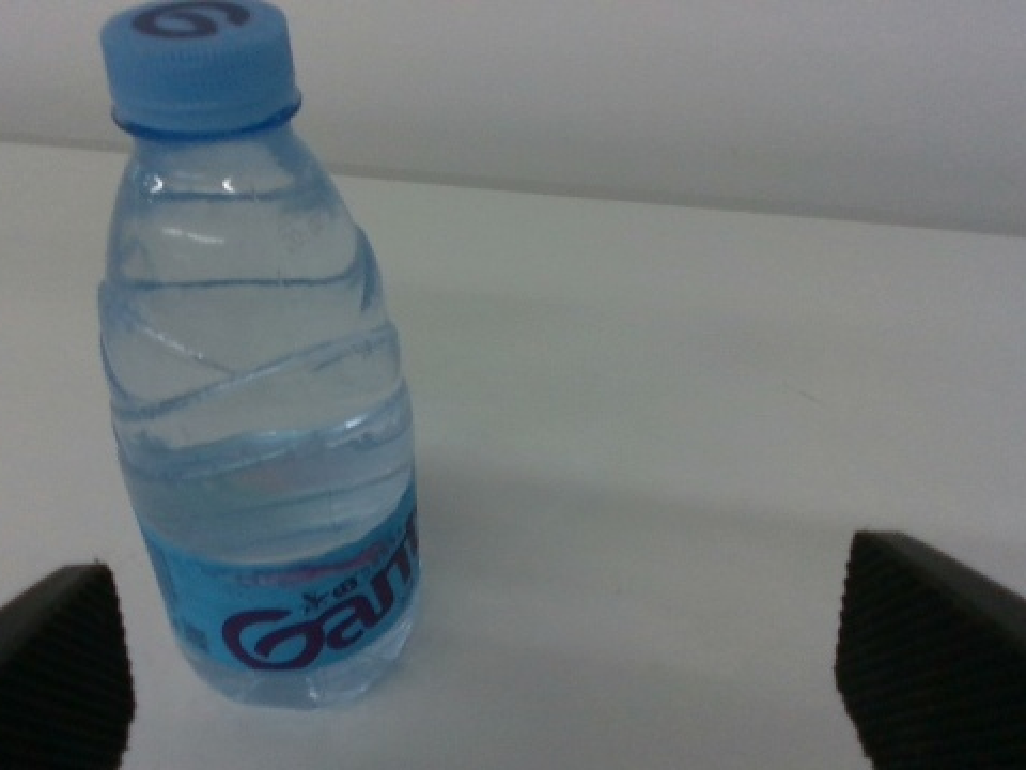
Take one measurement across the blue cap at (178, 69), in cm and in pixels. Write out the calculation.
True size ≈ 3.0 cm
Opposite edges: (109, 81), (289, 51)
Size in pixels = √((289 - 109)² + (81 - 51)²) = 182 px
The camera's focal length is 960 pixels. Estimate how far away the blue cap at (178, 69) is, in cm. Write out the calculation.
Distance = focal length · true size / size in pixels = 960 · 3.0 / 182 = 15.8 cm
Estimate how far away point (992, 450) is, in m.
0.324
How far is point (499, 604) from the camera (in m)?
0.270
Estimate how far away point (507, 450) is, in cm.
32.2
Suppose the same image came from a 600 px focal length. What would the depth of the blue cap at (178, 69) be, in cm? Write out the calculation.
Distance = focal length · true size / size in pixels = 600 · 3.0 / 182 = 9.9 cm
